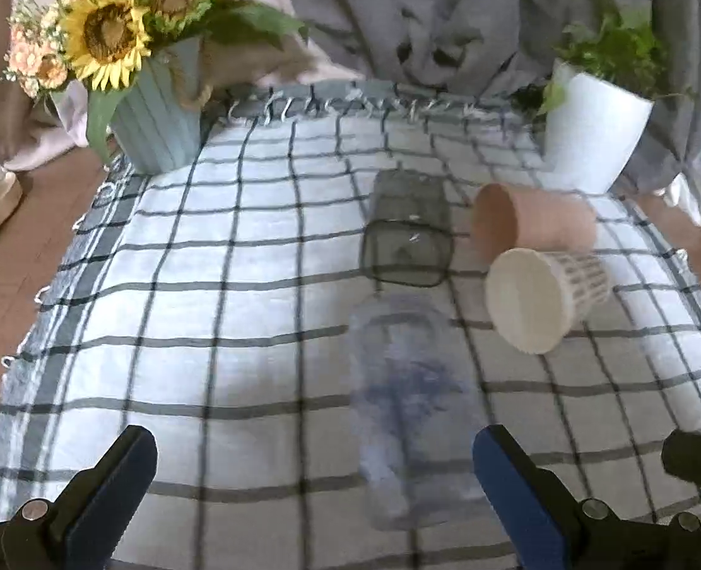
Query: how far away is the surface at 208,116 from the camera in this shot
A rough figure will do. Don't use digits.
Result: Forty-nine centimetres
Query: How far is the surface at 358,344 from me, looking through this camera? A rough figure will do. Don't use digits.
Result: Twenty-six centimetres
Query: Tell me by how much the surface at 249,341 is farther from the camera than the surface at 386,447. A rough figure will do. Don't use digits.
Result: Five centimetres
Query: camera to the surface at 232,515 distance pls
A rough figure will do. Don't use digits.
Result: Eighteen centimetres
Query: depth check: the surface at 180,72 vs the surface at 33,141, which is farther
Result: The surface at 33,141
